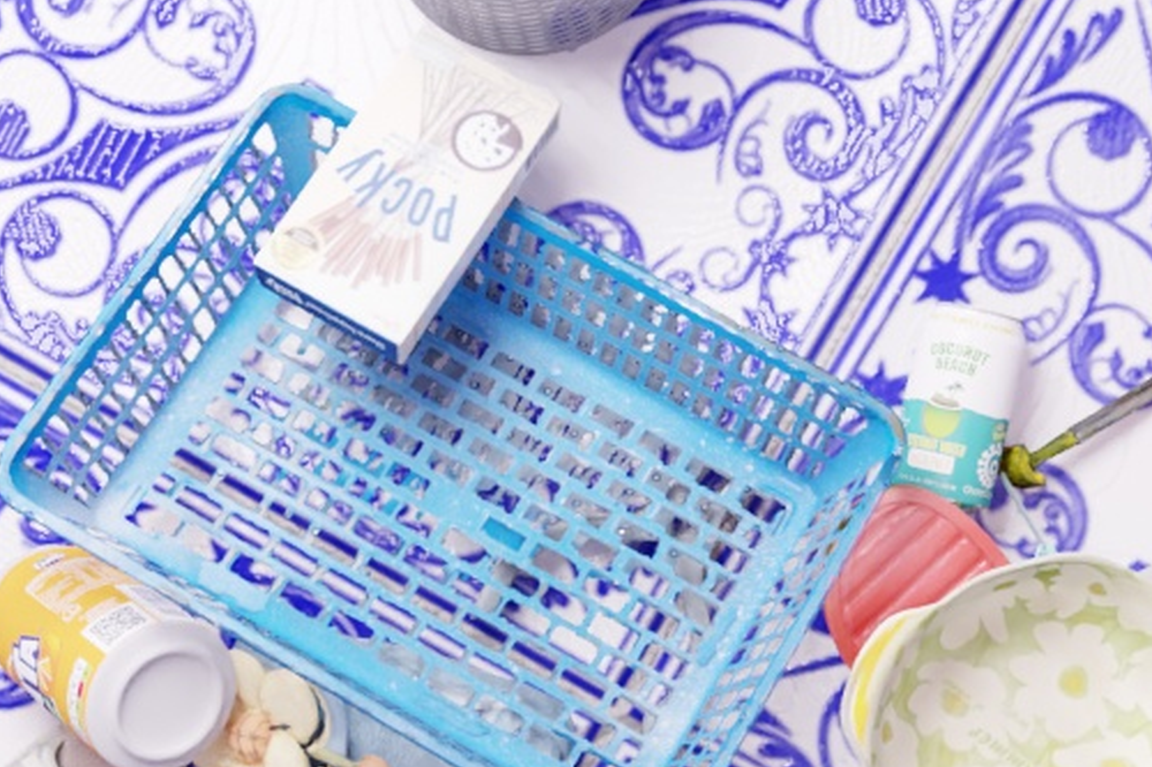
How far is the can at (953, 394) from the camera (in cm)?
107.4
